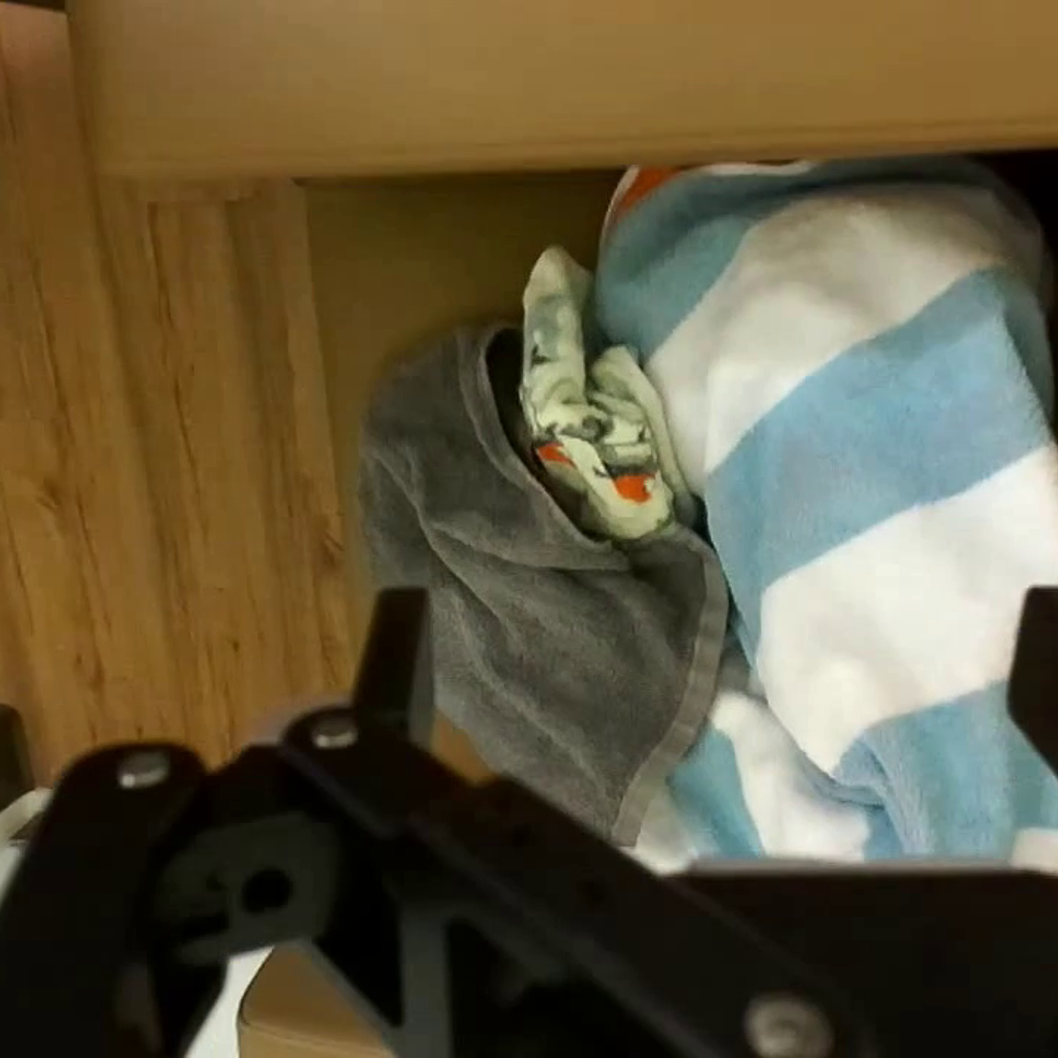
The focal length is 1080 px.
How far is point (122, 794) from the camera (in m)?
0.10
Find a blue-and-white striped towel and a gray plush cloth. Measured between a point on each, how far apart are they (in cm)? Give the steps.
Blue-and-white striped towel: at (820, 288), depth ≈ 61.2 cm
Gray plush cloth: at (578, 619), depth ≈ 70.1 cm
Difference in the image plane ≈ 23.7 cm
Depth difference = 70.1 - 61.2 = 8.9 cm
Total distance = sqrt(difference in the image plane^2 + depth difference^2) = sqrt(23.7^2 + 8.9^2) = 25.3 cm
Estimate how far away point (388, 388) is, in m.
0.77
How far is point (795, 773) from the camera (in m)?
0.64
